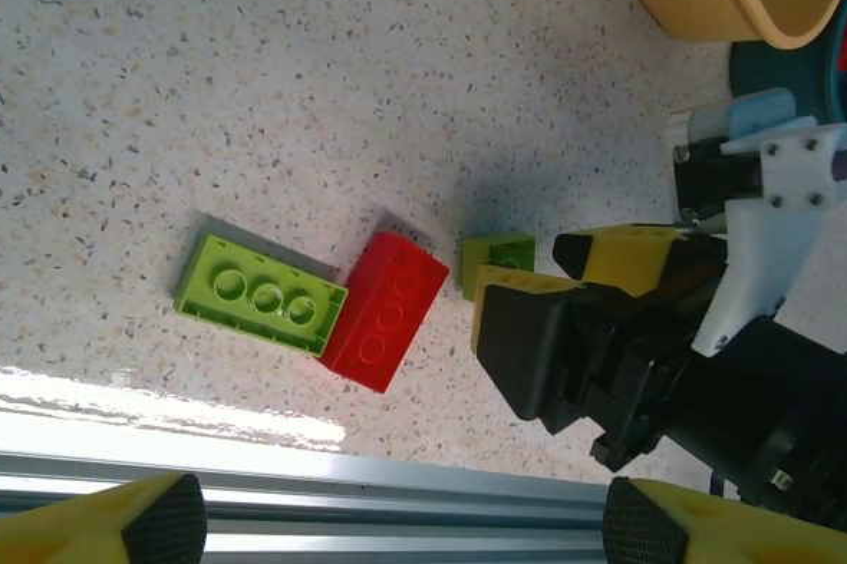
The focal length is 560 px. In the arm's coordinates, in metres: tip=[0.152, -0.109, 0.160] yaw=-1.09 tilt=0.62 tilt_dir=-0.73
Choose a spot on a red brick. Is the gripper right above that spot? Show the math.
Red brick: pixel (385, 310)
Where the gripper would land: (193, 308)
Gap right in the image ≈ 0.076 m
Gap up in the image ≈ -0.010 m
Image right, in the arm's axes = (cos(yaw), sin(yaw)) = (cos(-1.09), sin(-1.09)) = (0.462, -0.887)
Image up, in the arm's axes = (-sin(yaw), cos(yaw)) = (0.887, 0.462)
Move = gap right × image right + gap up × image up = 0.076 × (0.462, -0.887) + (-0.010) × (0.887, 0.462) = (0.026, -0.072) m
New position = tip + move = (0.152, -0.109) + (0.026, -0.072) = (0.178, -0.181) m
Distance to move = √(0.026² + (-0.072)²) = 0.077 m
Lined up (within 0.02 m)? 0.077 ≥ 0.02, so no
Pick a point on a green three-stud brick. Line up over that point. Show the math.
Green three-stud brick: pixel (260, 293)
Where the gripper would land: (193, 308)
Gap right in the image ≈ 0.026 m
Gap up in the image ≈ 0.002 m
Image right, in the arm's axes = (cos(yaw), sin(yaw)) = (cos(-1.09), sin(-1.09)) = (0.462, -0.887)
Image up, in the arm's axes = (-sin(yaw), cos(yaw)) = (0.887, 0.462)
Move = gap right × image right + gap up × image up = 0.026 × (0.462, -0.887) + 0.002 × (0.887, 0.462) = (0.014, -0.022) m
New position = tip + move = (0.152, -0.109) + (0.014, -0.022) = (0.166, -0.131) m
Distance to move = √(0.014² + (-0.022)²) = 0.026 m
Lined up before the move (within 0.02 m)? 0.026 ≥ 0.02, so no
